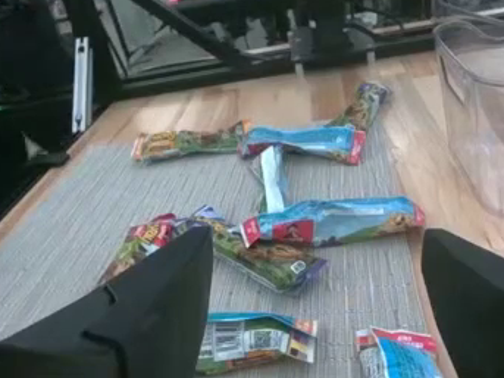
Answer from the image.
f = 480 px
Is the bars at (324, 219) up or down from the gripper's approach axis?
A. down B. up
A
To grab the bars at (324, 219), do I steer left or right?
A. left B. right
B
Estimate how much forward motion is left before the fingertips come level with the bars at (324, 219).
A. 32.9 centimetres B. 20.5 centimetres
B
